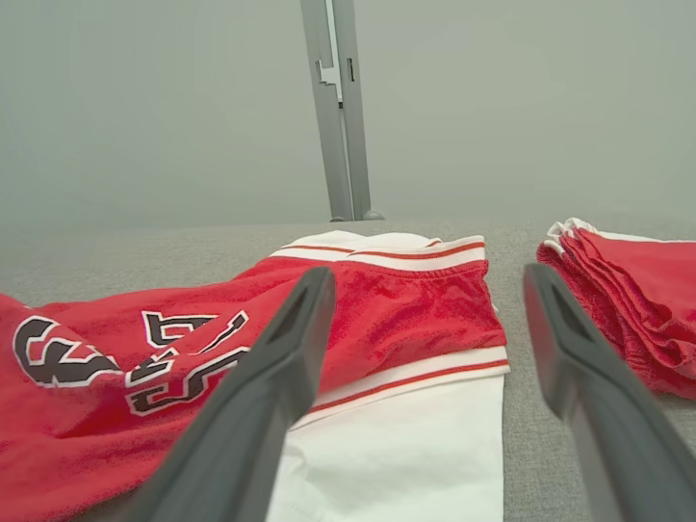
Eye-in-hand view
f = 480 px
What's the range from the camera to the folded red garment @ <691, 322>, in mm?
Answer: 257 mm.
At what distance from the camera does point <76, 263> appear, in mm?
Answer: 482 mm.
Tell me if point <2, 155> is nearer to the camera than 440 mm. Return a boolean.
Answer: False
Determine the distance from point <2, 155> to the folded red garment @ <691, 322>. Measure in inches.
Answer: 40.6 in.
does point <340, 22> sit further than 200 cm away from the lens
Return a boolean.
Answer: False
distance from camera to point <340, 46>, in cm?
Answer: 73.1 cm.
